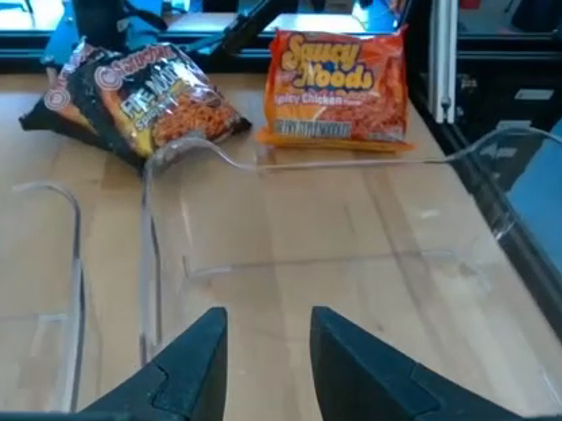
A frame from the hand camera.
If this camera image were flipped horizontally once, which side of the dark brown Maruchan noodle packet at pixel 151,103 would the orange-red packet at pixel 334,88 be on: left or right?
Left
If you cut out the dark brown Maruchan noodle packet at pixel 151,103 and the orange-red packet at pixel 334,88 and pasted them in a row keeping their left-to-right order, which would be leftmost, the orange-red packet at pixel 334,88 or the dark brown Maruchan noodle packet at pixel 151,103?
The dark brown Maruchan noodle packet
